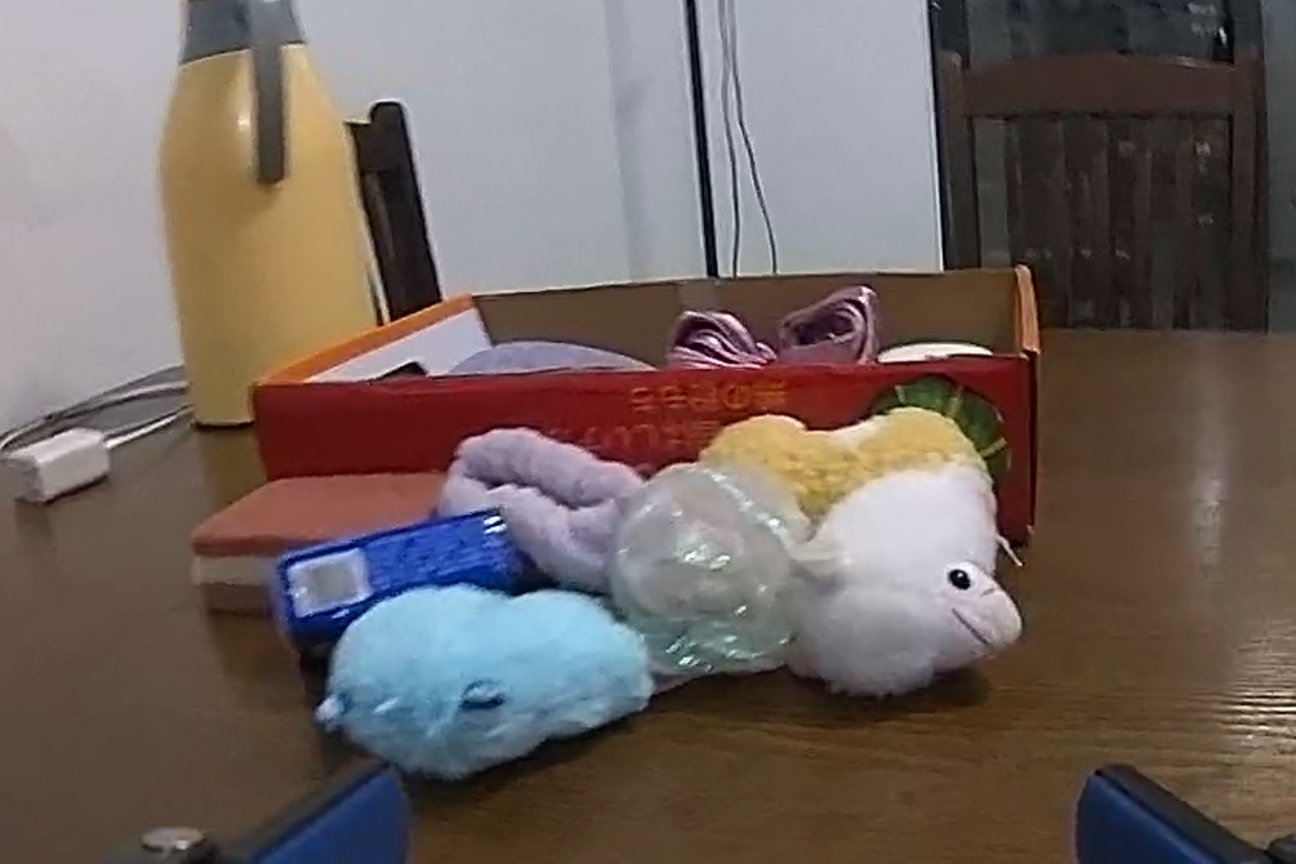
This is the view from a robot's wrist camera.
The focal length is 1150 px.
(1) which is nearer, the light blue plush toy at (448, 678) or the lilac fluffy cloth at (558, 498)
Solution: The light blue plush toy, it seems.
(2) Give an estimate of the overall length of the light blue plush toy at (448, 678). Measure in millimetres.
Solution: Estimated 89 millimetres.
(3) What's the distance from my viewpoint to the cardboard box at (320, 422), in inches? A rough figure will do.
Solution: That's 18 inches.
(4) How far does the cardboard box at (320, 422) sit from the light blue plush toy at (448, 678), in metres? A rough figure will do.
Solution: roughly 0.22 metres
